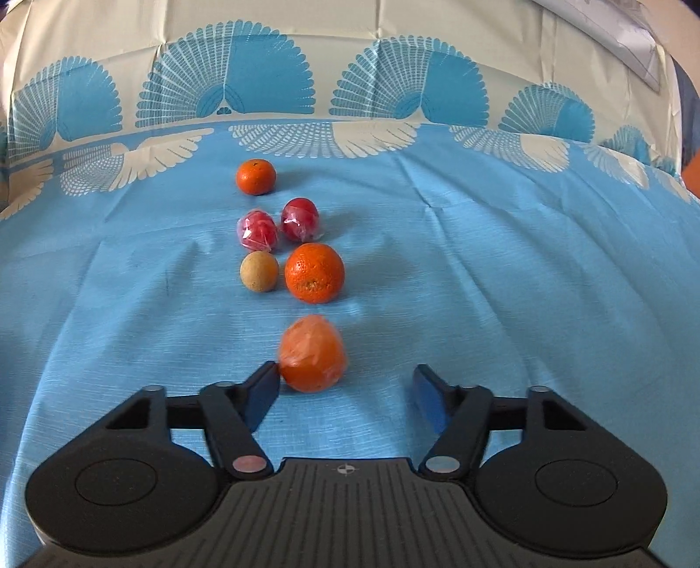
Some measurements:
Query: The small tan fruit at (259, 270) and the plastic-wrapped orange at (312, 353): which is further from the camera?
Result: The small tan fruit is further away.
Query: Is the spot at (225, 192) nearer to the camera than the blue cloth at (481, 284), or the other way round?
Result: The blue cloth at (481, 284) is nearer the lens.
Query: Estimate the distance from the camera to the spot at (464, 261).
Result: 23.9 centimeters.
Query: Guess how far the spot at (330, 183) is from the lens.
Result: It's roughly 31.0 centimeters from the lens.
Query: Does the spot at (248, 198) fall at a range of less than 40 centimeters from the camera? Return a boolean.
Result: true
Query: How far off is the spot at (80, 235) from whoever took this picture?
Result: The camera is 24.9 centimeters from the spot at (80, 235).
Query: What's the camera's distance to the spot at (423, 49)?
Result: Looks like 39.1 centimeters.
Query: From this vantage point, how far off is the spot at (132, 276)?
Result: Looks like 21.3 centimeters.
